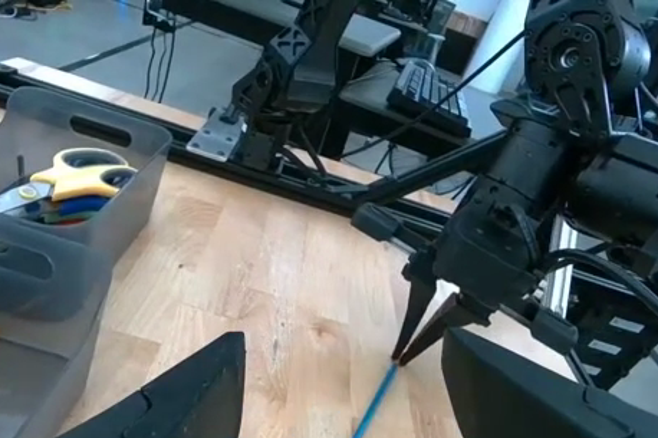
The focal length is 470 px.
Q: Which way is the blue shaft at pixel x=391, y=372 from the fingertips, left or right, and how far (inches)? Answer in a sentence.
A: The left/right displacement of the blue shaft at pixel x=391, y=372 relative to the tool tip is 2.5 in right.
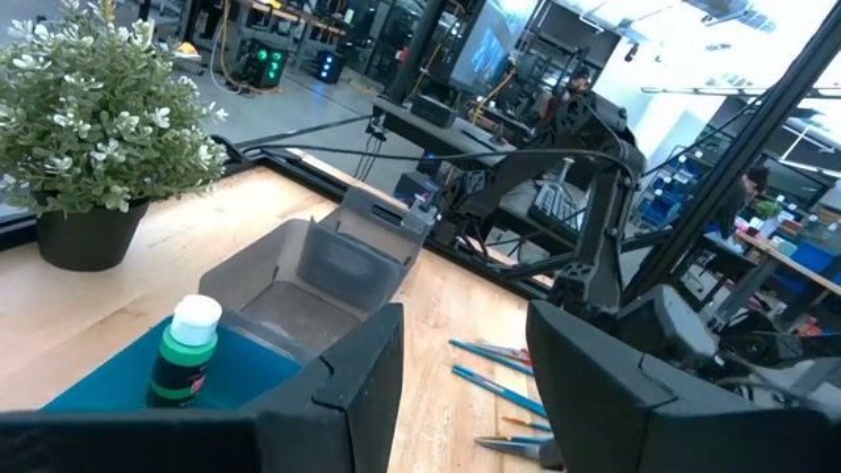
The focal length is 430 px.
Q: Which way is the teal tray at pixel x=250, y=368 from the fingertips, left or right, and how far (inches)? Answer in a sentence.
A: The left/right displacement of the teal tray at pixel x=250, y=368 relative to the tool tip is 5.7 in left.
